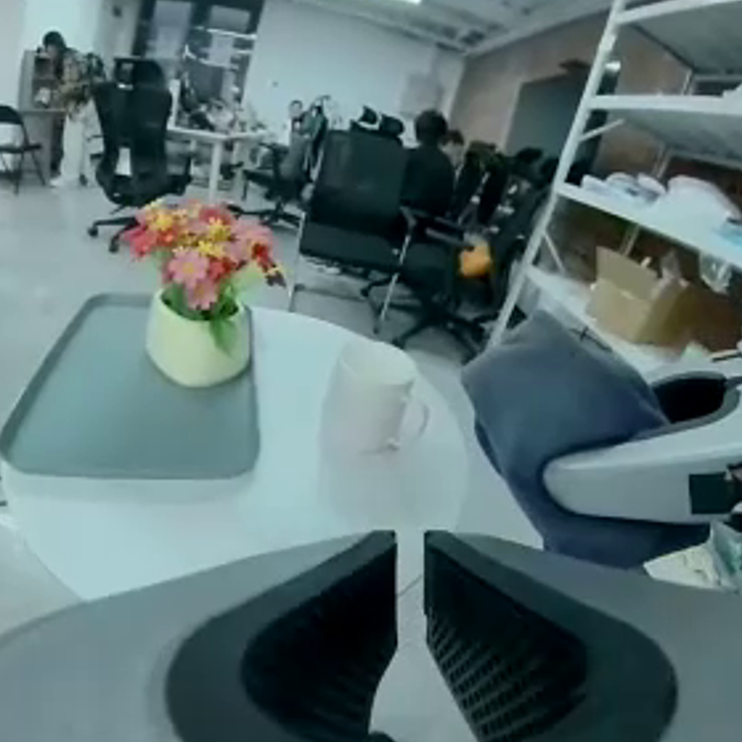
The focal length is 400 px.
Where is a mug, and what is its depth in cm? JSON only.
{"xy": [372, 390], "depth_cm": 36.3}
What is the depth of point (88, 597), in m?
0.196
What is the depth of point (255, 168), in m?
3.160
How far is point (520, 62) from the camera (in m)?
3.413
